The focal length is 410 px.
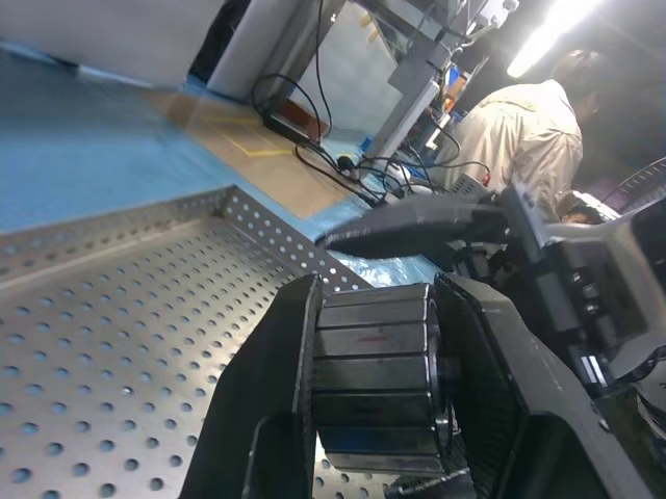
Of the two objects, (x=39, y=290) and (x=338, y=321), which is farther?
(x=39, y=290)

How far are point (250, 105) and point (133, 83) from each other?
381 millimetres

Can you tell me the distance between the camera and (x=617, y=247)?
147 millimetres

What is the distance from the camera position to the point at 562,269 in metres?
0.136

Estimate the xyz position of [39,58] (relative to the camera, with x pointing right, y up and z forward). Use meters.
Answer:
(-0.365, 0.240, 0.501)

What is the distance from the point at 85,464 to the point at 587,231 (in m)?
0.228

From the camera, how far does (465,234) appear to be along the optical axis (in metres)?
0.154

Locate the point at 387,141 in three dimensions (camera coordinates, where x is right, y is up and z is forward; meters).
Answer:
(0.119, 0.244, 0.905)

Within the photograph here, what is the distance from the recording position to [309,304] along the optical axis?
8.3 cm

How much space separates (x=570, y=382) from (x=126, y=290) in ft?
0.897

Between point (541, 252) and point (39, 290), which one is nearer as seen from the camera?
point (541, 252)

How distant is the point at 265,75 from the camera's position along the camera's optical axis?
3.136 ft

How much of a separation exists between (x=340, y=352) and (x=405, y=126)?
2.932 ft

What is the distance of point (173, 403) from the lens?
223 millimetres

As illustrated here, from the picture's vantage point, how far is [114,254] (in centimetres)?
29.5

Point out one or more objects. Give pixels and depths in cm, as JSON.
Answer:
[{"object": "ribbed silver-grey metal roller", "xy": [378, 379], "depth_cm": 7.6}]

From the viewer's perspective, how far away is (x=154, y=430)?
0.671 ft

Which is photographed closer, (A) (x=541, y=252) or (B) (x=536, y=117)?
(A) (x=541, y=252)
